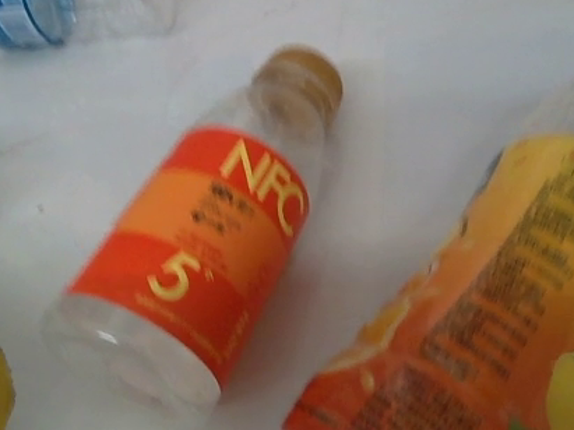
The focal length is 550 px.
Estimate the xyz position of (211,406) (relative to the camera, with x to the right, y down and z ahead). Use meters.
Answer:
(-0.023, 0.057, 0.167)

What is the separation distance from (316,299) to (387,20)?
7.13 inches

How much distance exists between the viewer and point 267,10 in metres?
0.332

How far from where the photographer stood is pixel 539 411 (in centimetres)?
13.3

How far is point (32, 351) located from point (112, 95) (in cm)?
14.8

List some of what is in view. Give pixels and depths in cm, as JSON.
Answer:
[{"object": "yellow juice bottle", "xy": [497, 307], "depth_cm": 14.2}, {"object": "orange-labelled bottle", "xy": [204, 250], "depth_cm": 16.5}]

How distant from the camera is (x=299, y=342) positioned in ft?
0.676

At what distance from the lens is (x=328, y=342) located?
0.672 ft

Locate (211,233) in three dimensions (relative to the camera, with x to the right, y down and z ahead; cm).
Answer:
(-2.3, 0.6, 16.8)

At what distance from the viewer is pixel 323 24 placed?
317 millimetres

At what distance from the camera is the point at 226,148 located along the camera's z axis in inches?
7.38

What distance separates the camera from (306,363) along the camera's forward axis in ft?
0.661

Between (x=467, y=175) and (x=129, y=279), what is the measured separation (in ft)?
0.508

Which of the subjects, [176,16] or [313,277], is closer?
[313,277]

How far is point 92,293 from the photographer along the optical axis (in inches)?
6.14

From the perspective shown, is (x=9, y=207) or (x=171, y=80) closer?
(x=9, y=207)

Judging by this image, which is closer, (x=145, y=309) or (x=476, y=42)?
(x=145, y=309)

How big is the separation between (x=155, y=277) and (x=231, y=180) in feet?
0.138
